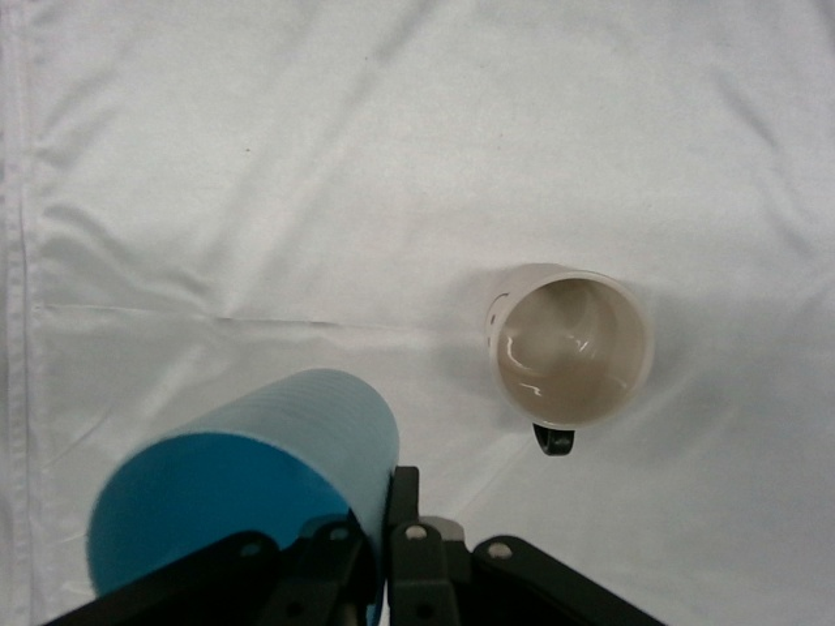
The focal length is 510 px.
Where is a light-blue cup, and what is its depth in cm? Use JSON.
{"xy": [300, 450], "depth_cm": 12.3}
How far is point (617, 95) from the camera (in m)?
0.341
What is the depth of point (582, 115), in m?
0.345
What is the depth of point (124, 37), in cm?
33.9
